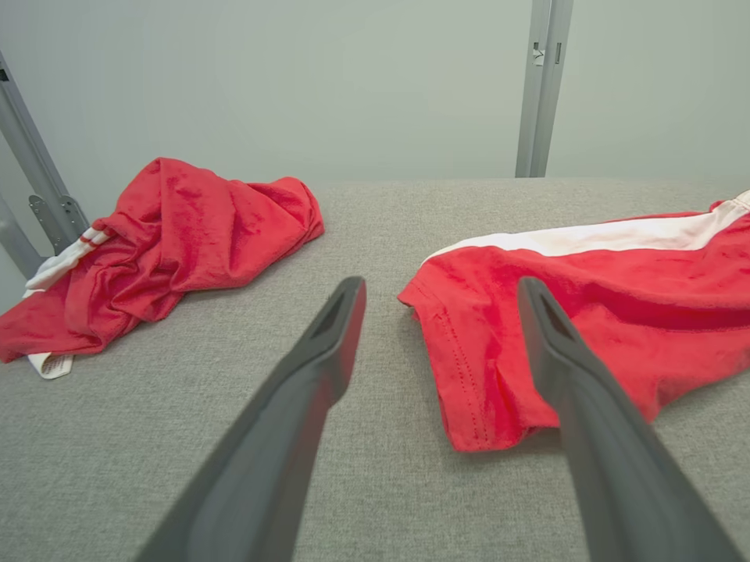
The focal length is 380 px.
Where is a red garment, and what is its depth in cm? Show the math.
Position in the image: (198, 229)
Endpoints: (117, 204), (168, 313)
Apparent span = √((168 − 117)² + (313 − 204)²) = 120 px
True span ≈ 8.2 cm
Distance from the camera = focal length × true span ÷ apparent span = 380 × 8.2 ÷ 120 = 26.0 cm
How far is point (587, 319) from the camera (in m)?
0.215
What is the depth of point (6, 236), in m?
0.607
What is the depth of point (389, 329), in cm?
24.1
